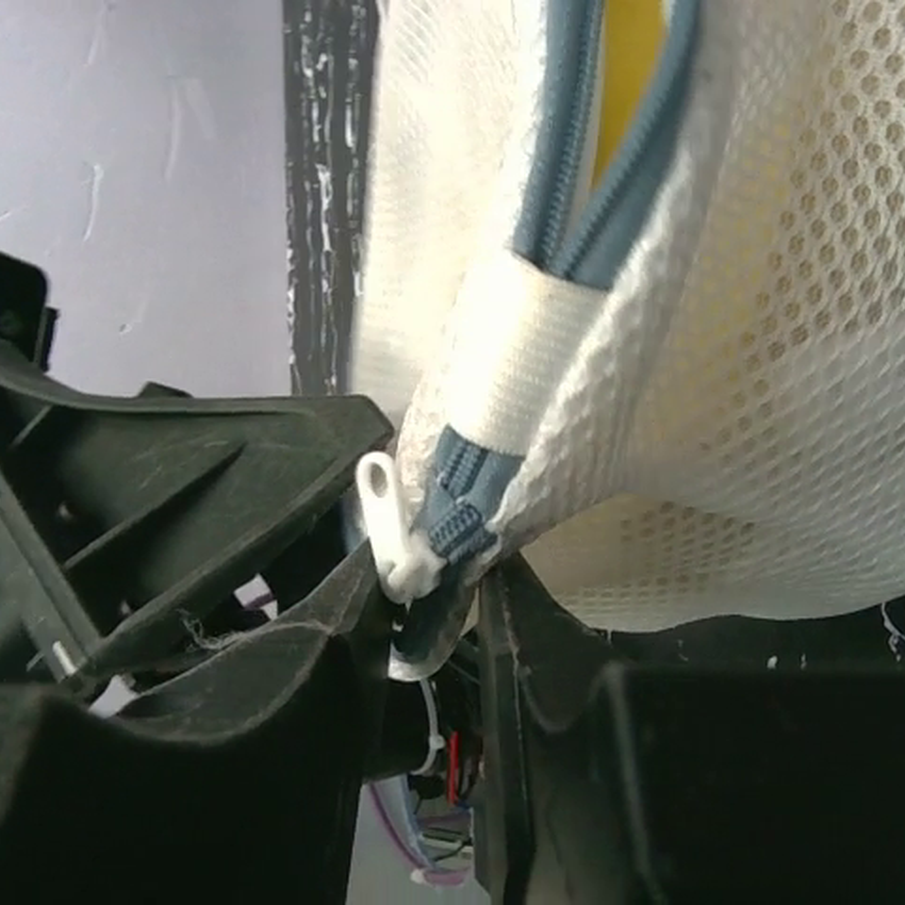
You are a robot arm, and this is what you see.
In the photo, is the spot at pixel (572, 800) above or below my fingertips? Below.
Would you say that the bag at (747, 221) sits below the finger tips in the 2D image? No.
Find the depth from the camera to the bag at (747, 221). 4.5 inches.
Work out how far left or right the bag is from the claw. Right by 1.8 inches.
